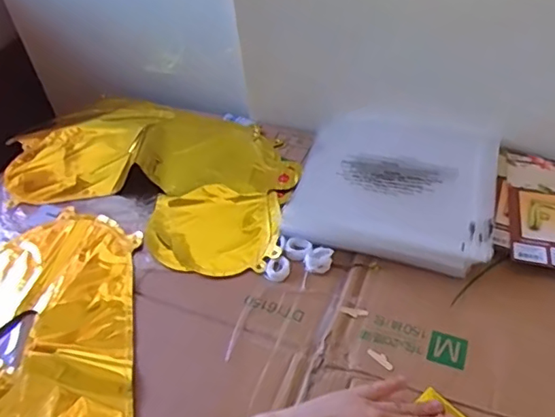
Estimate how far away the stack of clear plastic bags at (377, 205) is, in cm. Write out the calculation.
Opposite edges: (286, 205), (493, 254)
Real size ~ 25.1 cm
Size in pixels = sqrt((493 - 286)**2 + (254 - 205)**2) = 213 px
Focal length ~ 540 px
Distance from the camera = focal length * real size / size in pixels = 540 * 25.1 / 213 = 63.6 cm
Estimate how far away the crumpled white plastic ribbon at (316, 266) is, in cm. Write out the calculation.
Opposite edges: (311, 249), (304, 287)
Real size ~ 4.2 cm
Size in pixels = sqrt((311 - 304)**2 + (287 - 249)**2) = 39 px
Distance from the camera = focal length * real size / size in pixels = 540 * 4.2 / 39 = 58.2 cm
